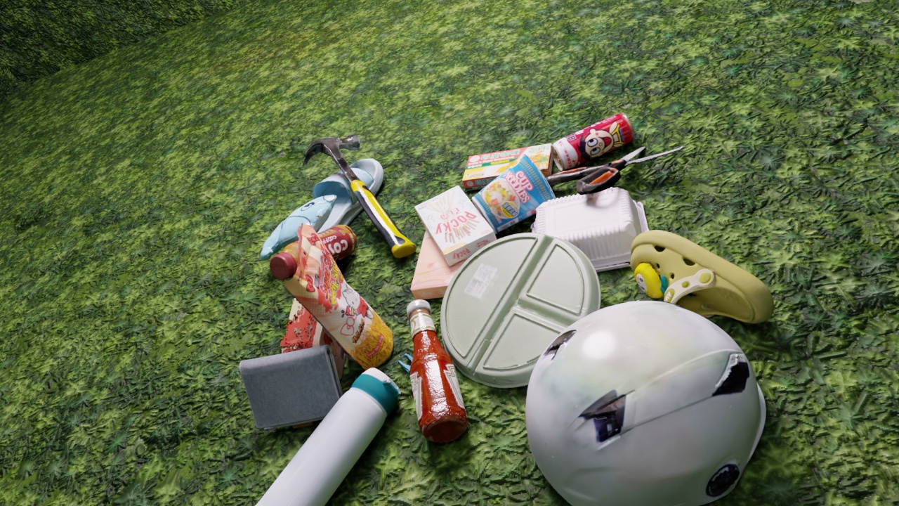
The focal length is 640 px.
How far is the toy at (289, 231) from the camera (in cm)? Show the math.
Endpoints: (260, 259), (335, 195)
Real size: about 17.1 cm
Size in the image = sqrt((335 - 260)^2 + (259 - 195)^2) = 99 px
Distance = focal length * real size / size in the image = 640 * 17.1 / 99 = 110.5 cm
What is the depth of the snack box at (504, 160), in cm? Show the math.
Endpoints: (463, 174), (552, 160)
Real size: about 16.1 cm
Size in the image = sqrt((552 - 463)^2 + (174 - 160)^2) = 90 px
Distance = focal length * real size / size in the image = 640 * 16.1 / 90 = 114.5 cm
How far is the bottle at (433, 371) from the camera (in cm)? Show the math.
Endpoints: (418, 300), (447, 442)
Real size: about 18.9 cm
Size in the image = sqrt((447 - 418)^2 + (442 - 300)^2) = 145 px
Distance = focal length * real size / size in the image = 640 * 18.9 / 145 = 83.4 cm
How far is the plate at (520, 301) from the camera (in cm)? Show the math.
Endpoints: (575, 245), (457, 370)
Real size: about 22.8 cm
Size in the image = sqrt((575 - 457)^2 + (370 - 245)^2) = 172 px
Distance = focal length * real size / size in the image = 640 * 22.8 / 172 = 84.8 cm
